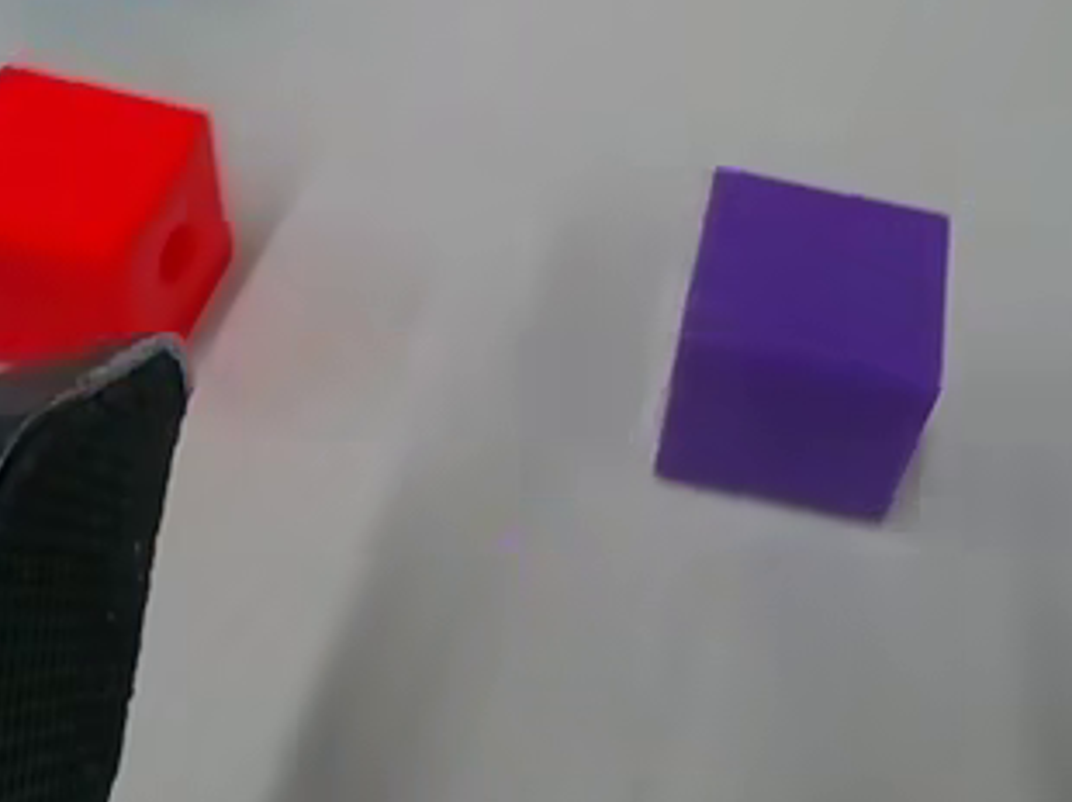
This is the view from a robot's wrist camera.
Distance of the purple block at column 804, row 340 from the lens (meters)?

It's about 0.146 m away.

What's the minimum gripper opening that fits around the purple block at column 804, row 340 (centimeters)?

Roughly 2.7 cm.

